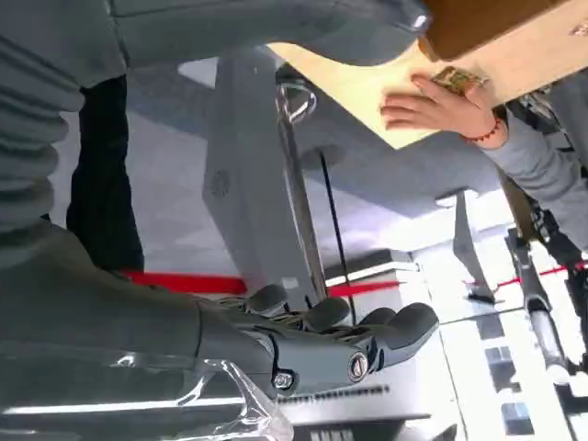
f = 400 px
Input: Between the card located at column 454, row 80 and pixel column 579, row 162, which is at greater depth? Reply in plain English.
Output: Between the card located at column 454, row 80 and pixel column 579, row 162, the object deeper in the scene is pixel column 579, row 162.
